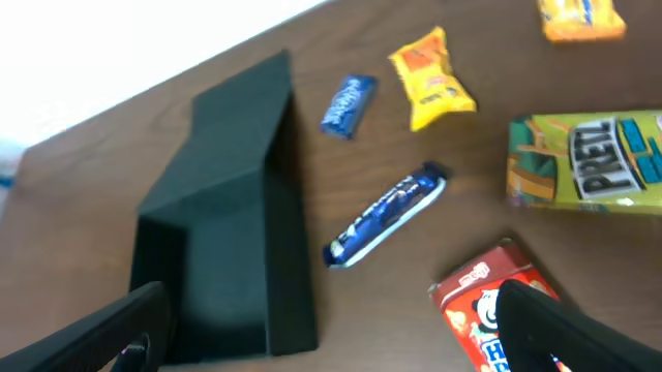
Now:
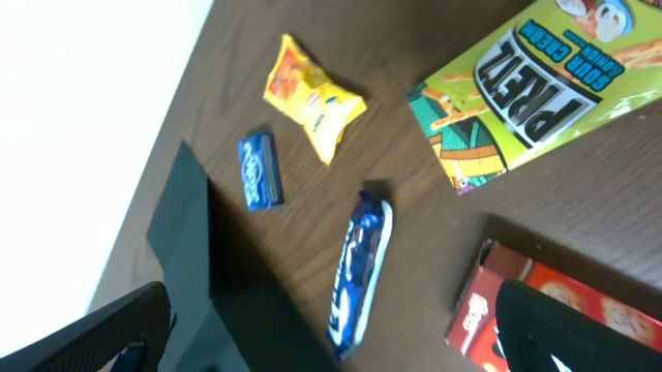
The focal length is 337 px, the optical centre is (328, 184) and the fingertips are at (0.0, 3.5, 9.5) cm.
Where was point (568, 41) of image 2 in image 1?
[647, 144]
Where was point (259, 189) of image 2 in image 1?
[342, 116]
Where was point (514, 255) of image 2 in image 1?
[521, 257]
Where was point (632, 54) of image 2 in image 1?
out of view
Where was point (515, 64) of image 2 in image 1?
[603, 138]
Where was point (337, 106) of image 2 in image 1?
[452, 96]
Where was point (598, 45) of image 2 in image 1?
out of view
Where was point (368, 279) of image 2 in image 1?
[389, 225]
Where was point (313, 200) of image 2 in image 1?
[377, 152]
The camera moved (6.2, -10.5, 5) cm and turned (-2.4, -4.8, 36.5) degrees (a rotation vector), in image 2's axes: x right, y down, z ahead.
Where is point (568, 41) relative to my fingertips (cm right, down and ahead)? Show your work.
In image 1: (647, 144)
Lens distortion: small
With the camera's turn undone = (647, 144) rotated by (2.4, 4.8, -36.5) degrees = (607, -83)
Shift in y = -83 - 41 = -124 px
Pixels from centre = -83 - 184 = -267 px
Depth = (focal length * move down - pixels from centre * move ahead) / shift = (337 * (-10.5) - (-267) * 5) / (-124) = (-3538.5 - (-1335)) / (-124) = -2203.5 / (-124) = 17.8 cm
Right of the camera ≈ 12.9 cm
Down from the camera ≈ -7.6 cm
From the fingertips = (right, down, depth) - fingertips = (12.9, -7.6, 17.8) - (0.0, 3.5, 9.5) = (12.9, -11.1, 8.3) cm
Between the fingers? no
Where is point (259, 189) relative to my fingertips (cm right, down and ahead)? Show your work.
In image 1: (342, 116)
Lens distortion: small
With the camera's turn undone = (342, 116) rotated by (2.4, 4.8, -36.5) degrees = (321, 98)
Shift in y = 98 - 189 = -91 px
Pixels from centre = 98 - 184 = -86 px
Depth = (focal length * move down - pixels from centre * move ahead) / shift = (337 * (-10.5) - (-86) * 5) / (-91) = (-3538.5 - (-430)) / (-91) = -3108.5 / (-91) = 34.2 cm
Right of the camera = (x - centre x) * depth / focal length = (259 - 328) * 34.2 / 337 = -7.0 cm
Down from the camera = (y - centre y) * depth / focal length = (189 - 184) * 34.2 / 337 = 0.5 cm
From the fingertips = (right, down, depth) - fingertips = (-7.0, 0.5, 34.2) - (0.0, 3.5, 9.5) = (-7.0, -3.0, 24.7) cm
Between the fingers? no
